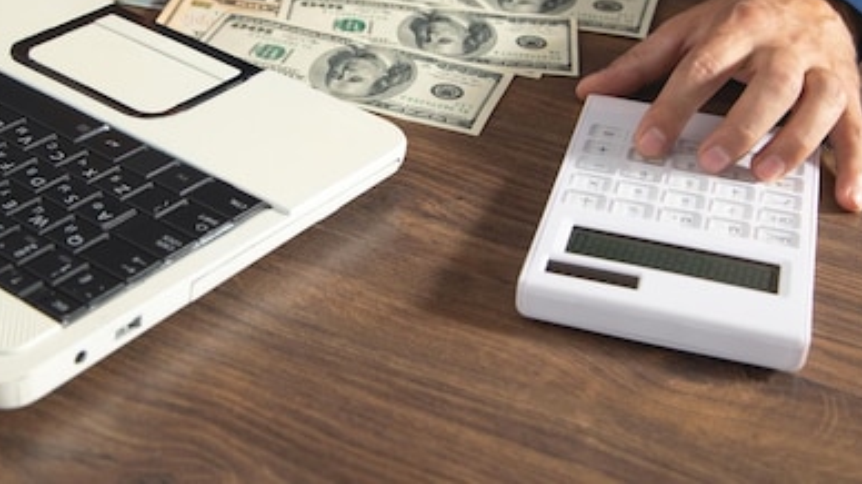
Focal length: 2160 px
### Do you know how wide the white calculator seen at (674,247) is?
Probably around 11.4 centimetres.

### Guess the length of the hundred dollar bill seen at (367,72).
It measures roughly 13.8 centimetres.

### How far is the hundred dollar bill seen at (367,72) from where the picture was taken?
I'd say 100.5 centimetres.

